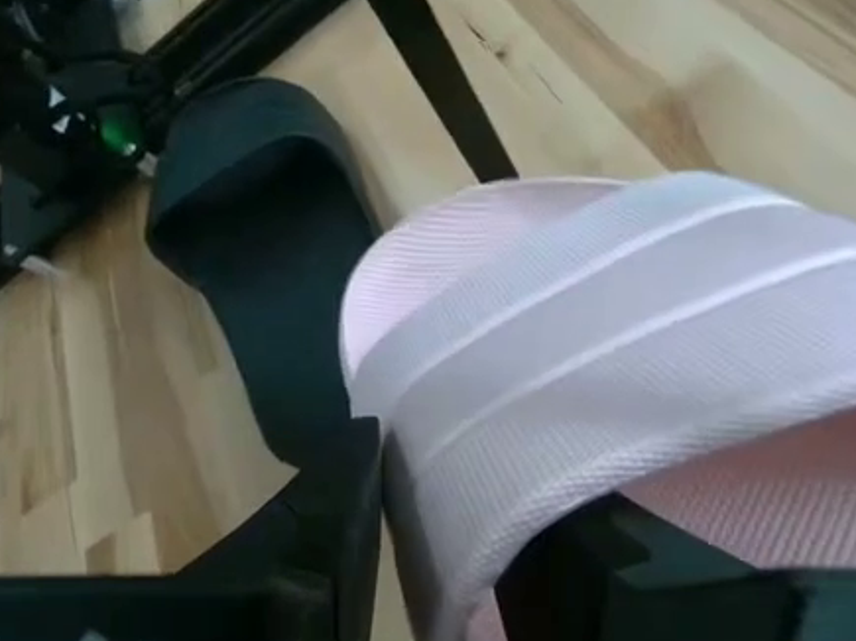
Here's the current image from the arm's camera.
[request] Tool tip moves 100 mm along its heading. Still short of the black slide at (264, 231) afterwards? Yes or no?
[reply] Yes
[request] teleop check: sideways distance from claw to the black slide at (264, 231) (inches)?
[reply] Probably 2.5 in left.
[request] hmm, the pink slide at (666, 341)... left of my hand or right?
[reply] The answer is right.
